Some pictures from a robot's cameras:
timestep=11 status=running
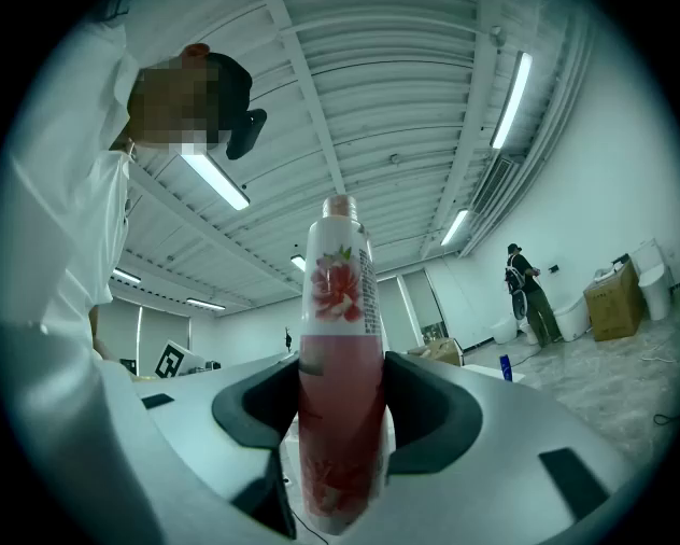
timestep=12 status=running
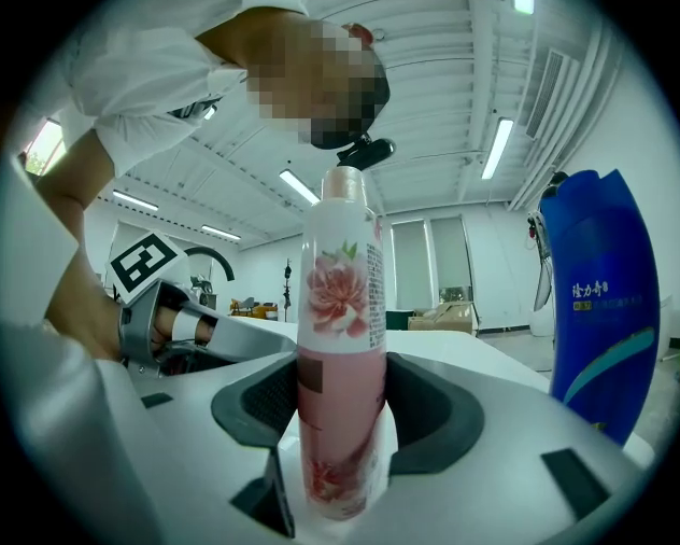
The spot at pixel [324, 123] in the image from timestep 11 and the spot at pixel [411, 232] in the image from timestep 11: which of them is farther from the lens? the spot at pixel [411, 232] in the image from timestep 11
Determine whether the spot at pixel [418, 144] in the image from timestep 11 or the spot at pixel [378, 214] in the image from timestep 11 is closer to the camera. the spot at pixel [418, 144] in the image from timestep 11
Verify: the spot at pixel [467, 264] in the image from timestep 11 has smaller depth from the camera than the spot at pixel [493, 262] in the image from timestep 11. no
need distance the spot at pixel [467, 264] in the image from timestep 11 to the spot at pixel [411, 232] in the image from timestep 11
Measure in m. approx. 2.43 metres
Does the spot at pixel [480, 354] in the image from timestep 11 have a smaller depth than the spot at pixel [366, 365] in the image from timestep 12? no
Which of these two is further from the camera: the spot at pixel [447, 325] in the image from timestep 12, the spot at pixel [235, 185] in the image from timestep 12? the spot at pixel [235, 185] in the image from timestep 12
